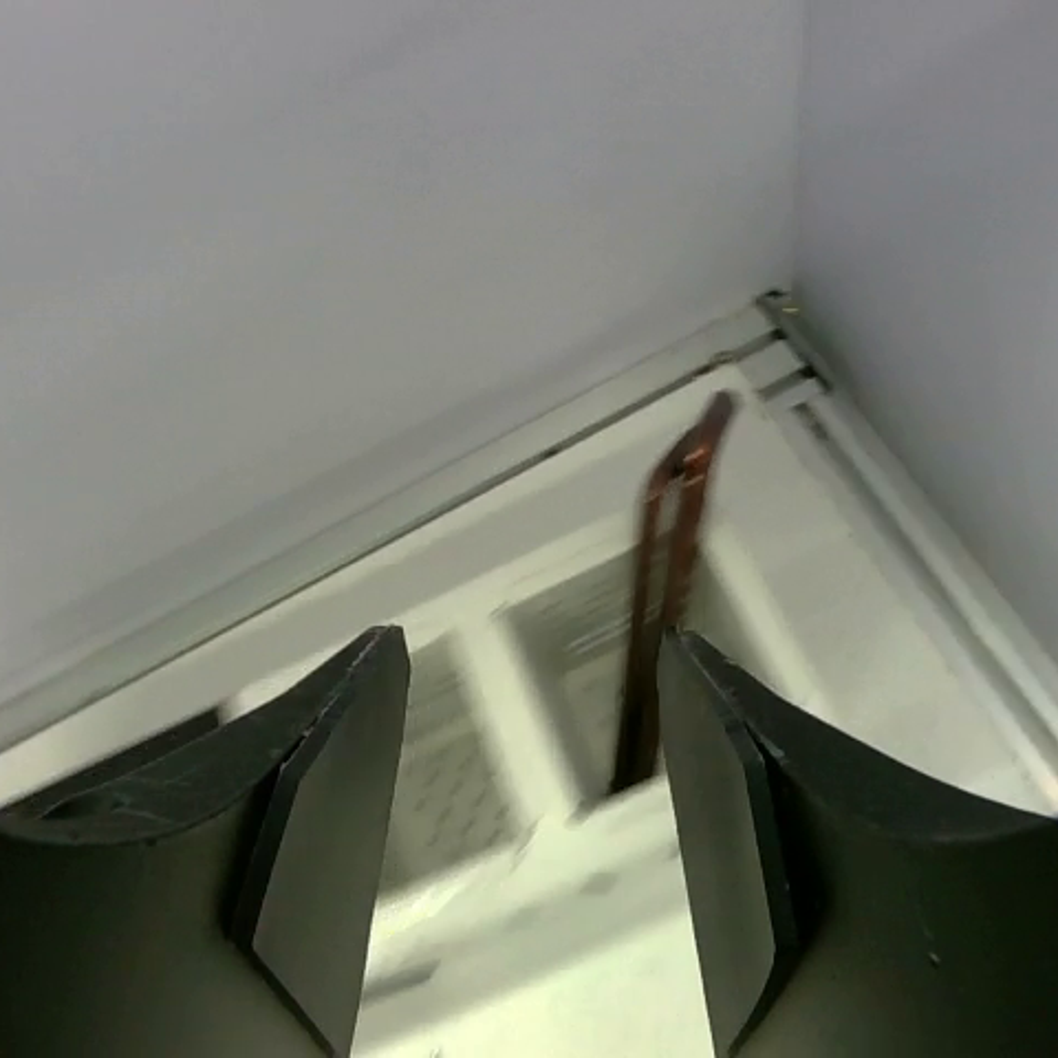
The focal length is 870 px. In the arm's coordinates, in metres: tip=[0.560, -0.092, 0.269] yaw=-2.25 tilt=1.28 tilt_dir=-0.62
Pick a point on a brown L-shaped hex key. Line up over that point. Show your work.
Brown L-shaped hex key: at (684, 468)
Spot straight below the gripper: (667, 812)
Gap right in the picture ≈ 0.025 m
Gap up in the picture ≈ 0.093 m
Picture right, in the arm's axes = (cos(yaw), sin(yaw)) = (cos(-2.25), sin(-2.25)) = (-0.628, -0.778)
Picture up, in the arm's axes = (-sin(yaw), cos(yaw)) = (0.778, -0.628)
Move = gap right × picture right + gap up × picture up = 0.025 × (-0.628, -0.778) + 0.093 × (0.778, -0.628) = (0.057, -0.078) m
Target = tip + move = (0.560, -0.092) + (0.057, -0.078) = (0.617, -0.170) m
Length of the move = √(0.057² + (-0.078)²) = 0.097 m
Lined up before moving (within 0.02 m)? 0.097 ≥ 0.02, so no
